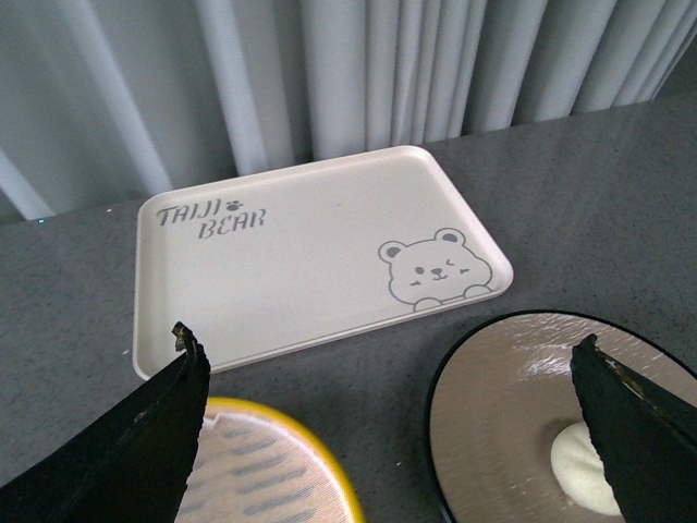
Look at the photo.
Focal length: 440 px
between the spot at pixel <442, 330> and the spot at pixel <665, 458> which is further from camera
spot at pixel <442, 330>
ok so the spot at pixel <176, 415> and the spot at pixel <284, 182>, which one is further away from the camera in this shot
spot at pixel <284, 182>
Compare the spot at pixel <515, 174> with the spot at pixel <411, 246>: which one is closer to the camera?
spot at pixel <411, 246>
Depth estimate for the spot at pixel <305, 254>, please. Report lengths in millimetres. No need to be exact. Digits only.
491
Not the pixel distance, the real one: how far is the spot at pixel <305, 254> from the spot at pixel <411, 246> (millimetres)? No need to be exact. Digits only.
119
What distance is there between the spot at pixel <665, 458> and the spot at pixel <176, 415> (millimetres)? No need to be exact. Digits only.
87
